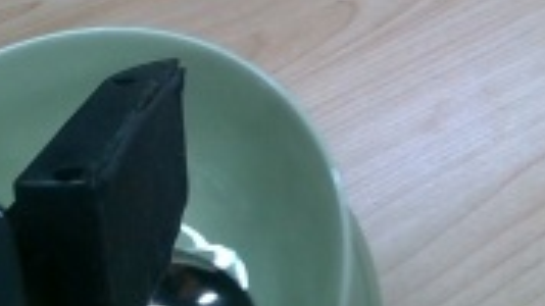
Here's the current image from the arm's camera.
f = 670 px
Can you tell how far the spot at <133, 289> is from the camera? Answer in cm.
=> From where the picture was taken, the spot at <133, 289> is about 8.3 cm away.
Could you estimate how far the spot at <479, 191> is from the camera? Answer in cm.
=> The range from the camera to the spot at <479, 191> is 23.0 cm.
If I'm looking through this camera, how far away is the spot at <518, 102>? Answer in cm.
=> Measured from the camera, the spot at <518, 102> is 24.7 cm away.
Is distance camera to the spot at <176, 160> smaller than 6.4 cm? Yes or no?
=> no
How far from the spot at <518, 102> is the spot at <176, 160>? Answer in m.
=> The distance from the spot at <176, 160> to the spot at <518, 102> is 0.185 m.
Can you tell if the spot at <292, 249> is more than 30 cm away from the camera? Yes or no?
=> no
